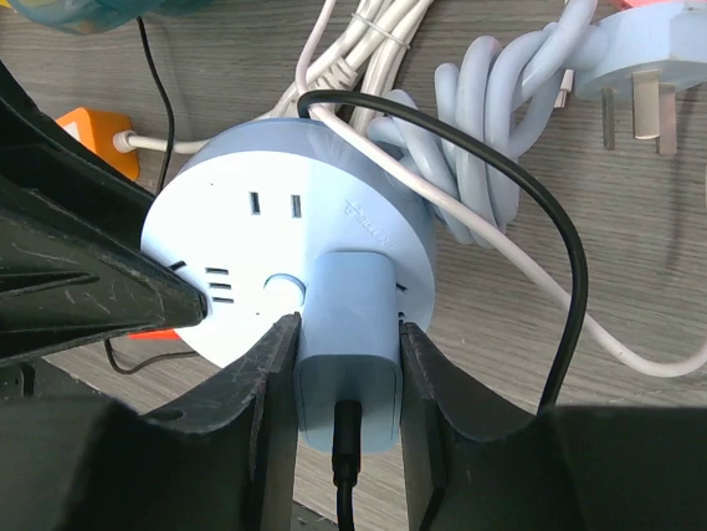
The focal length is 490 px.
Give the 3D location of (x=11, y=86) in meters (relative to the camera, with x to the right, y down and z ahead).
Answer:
(-0.117, -0.061, 0.168)

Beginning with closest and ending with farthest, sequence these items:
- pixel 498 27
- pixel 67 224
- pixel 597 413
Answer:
pixel 597 413 → pixel 67 224 → pixel 498 27

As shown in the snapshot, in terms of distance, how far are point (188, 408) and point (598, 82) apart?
161 mm

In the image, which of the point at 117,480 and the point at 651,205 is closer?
the point at 117,480

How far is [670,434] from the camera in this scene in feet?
0.105

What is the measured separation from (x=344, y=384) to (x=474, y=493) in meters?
0.069

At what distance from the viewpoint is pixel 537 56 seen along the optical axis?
14.6cm

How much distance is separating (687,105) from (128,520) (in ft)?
0.742

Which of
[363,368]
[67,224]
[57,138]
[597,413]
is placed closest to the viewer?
[597,413]

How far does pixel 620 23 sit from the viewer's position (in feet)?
0.494

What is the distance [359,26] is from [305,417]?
0.183m

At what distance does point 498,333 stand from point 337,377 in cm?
13.6

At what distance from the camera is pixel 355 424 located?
4.62 inches

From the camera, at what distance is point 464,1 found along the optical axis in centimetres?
22.5

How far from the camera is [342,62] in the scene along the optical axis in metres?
0.227

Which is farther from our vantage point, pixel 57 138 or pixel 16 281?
pixel 57 138

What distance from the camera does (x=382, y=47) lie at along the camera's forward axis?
22.5 cm

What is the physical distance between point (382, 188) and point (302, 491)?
0.755ft

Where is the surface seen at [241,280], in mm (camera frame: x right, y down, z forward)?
(-37, 5, 163)

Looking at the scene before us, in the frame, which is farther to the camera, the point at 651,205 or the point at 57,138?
the point at 651,205

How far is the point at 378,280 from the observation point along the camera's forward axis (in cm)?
13.9

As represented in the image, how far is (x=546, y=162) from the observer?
21.5 cm

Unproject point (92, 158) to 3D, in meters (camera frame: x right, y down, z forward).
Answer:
(-0.096, -0.039, 0.179)
